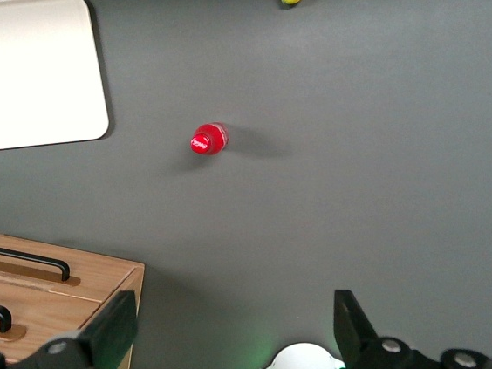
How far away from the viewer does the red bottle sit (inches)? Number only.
20.0
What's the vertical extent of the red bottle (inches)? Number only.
6.2
